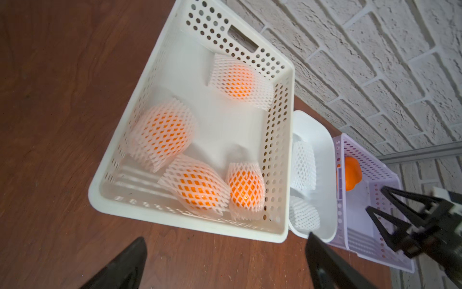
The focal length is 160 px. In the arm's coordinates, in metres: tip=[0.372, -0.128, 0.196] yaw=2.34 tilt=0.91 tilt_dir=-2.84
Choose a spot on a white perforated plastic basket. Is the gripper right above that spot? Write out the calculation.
White perforated plastic basket: at (189, 222)
Going straight down, the gripper lands at: (182, 224)
Gap right in the image ~ 0.007 m
Gap up in the image ~ 0.002 m
Image right, in the arm's axes = (cos(yaw), sin(yaw)) = (cos(2.34), sin(2.34)) = (-0.696, 0.718)
Image up, in the arm's axes = (-sin(yaw), cos(yaw)) = (-0.718, -0.696)
Move = gap right * image right + gap up * image up = 0.007 * (-0.696, 0.718) + 0.002 * (-0.718, -0.696) = (-0.006, 0.004) m
Goal = tip + move = (0.372, -0.128) + (-0.006, 0.004) = (0.366, -0.124) m
Length of the move = sqrt((-0.006)**2 + 0.004**2) = 0.007 m
Lined up (within 0.02 m)? 0.007 < 0.02, so yes
